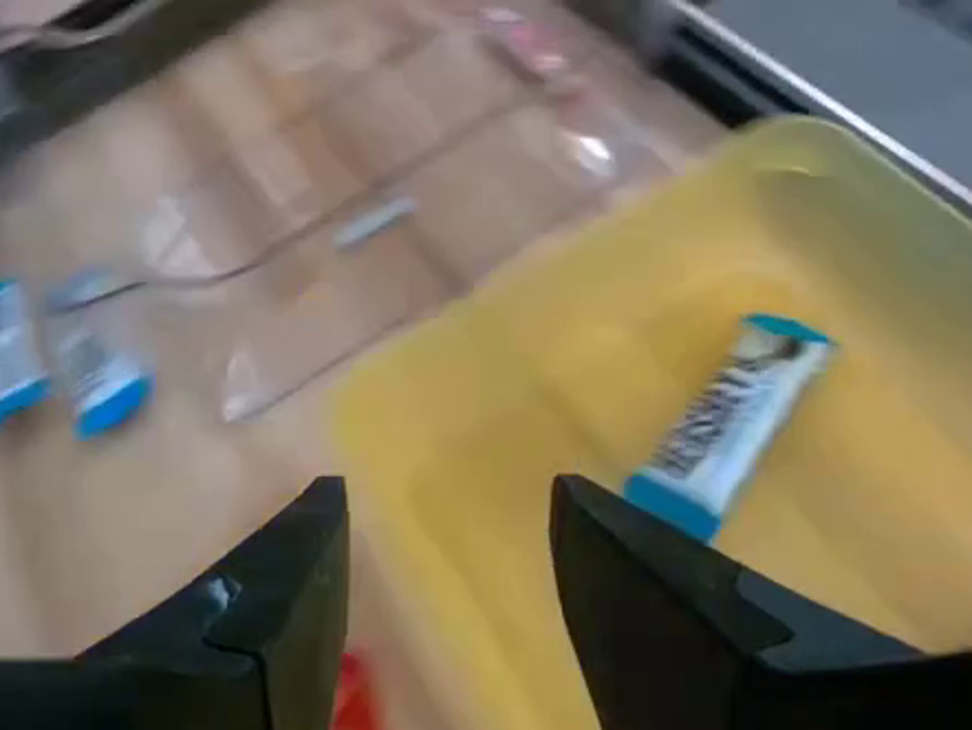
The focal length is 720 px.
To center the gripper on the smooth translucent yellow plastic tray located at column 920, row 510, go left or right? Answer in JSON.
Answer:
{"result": "right"}
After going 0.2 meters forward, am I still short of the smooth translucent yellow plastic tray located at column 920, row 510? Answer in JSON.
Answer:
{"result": false}
